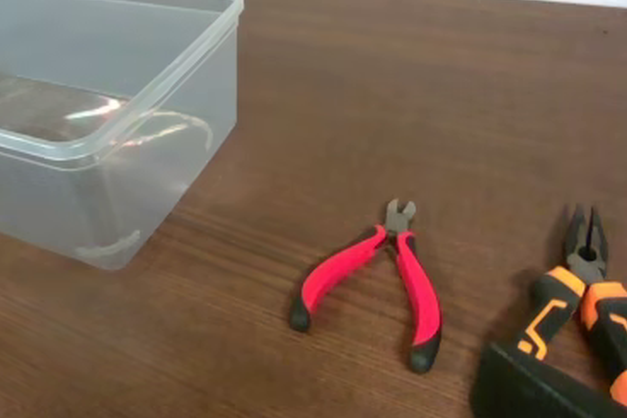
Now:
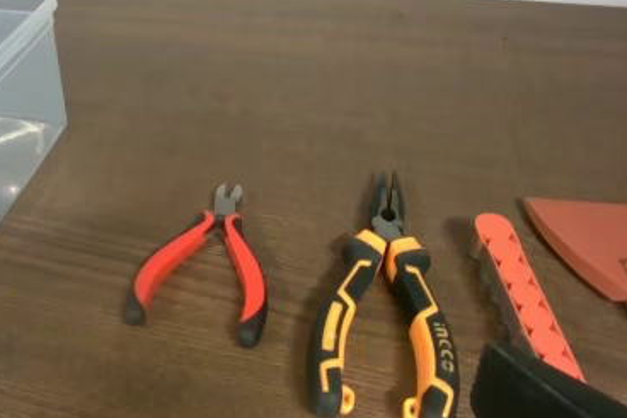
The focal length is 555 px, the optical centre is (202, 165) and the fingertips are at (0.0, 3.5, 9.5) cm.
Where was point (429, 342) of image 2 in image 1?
out of view
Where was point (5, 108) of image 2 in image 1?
[187, 104]
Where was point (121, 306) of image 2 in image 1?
[285, 309]
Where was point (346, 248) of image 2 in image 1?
[536, 284]
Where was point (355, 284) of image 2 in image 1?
[545, 325]
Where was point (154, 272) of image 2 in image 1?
[322, 280]
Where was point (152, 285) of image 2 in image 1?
[319, 294]
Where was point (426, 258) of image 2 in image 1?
out of view
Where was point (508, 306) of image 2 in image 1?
out of view
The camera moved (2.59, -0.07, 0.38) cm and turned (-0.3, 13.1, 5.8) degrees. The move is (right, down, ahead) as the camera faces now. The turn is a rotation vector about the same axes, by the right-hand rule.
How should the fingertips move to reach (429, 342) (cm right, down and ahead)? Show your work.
Match in image 1: out of view, so can't triangulate
Depth by eye ≈ 24.2 cm
Right of the camera = (x - centre x) * depth / focal length = (429 - 202) * 24.2 / 555 = 9.9 cm
Down from the camera = (y - centre y) * depth / focal length = (342 - 165) * 24.2 / 555 = 7.7 cm
Offset = (right, down, depth) - fingertips = (9.9, 7.7, 24.2) - (0.0, 3.5, 9.5) = (9.9, 4.2, 14.7) cm
Between the fingers? no
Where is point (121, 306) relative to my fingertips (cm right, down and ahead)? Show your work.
Match in image 1: (285, 309)
Lens distortion: small
Corrected for the turn = (285, 309) rotated by (0.3, -13.1, -5.8) degrees = (171, 302)
Parallax in x = 171 - 121 = 50 px
Pixels from centre = 171 - 202 = -31 px
Depth = (focal length * move right - pixels from centre * move ahead) / parallax = (555 * 2.59 - (-31) * 0.38) / 50 = (1437.45 - (-11.78)) / 50 = 1449.23 / 50 = 29.0 cm
Right of the camera = (x - centre x) * depth / focal length = (121 - 202) * 29.0 / 555 = -4.2 cm
Down from the camera = (y - centre y) * depth / focal length = (306 - 165) * 29.0 / 555 = 7.4 cm
Offset = (right, down, depth) - fingertips = (-4.2, 7.4, 29.0) - (0.0, 3.5, 9.5) = (-4.2, 3.9, 19.5) cm
Between the fingers? no
